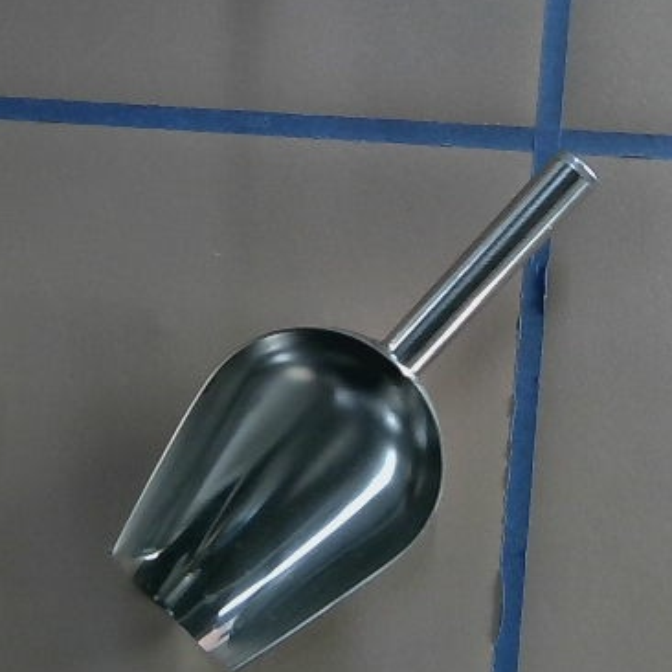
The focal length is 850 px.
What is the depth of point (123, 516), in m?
0.362
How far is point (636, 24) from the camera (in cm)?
35.2
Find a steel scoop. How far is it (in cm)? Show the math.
Position in the image: (296, 487)
Edges: (161, 609), (593, 177)
Size in the image = sqrt((593 - 161)^2 + (609 - 177)^2) = 611 px
Actual size: about 23.7 cm
Depth = focal length * actual size / size in the image = 850 * 23.7 / 611 = 33.0 cm
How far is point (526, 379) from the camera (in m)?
0.352
